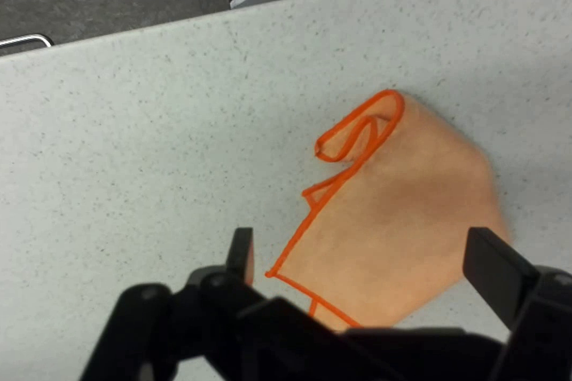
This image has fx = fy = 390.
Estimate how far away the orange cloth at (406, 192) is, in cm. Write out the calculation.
True size: about 18.5 cm
Edges: (295, 288), (468, 141)
Size in pixels = sqrt((468 - 295)^2 + (288 - 141)^2) = 227 px
Depth = focal length * true size / size in pixels = 390 * 18.5 / 227 = 31.8 cm
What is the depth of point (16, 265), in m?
0.347
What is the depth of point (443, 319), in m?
0.366
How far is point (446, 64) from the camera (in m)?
0.274
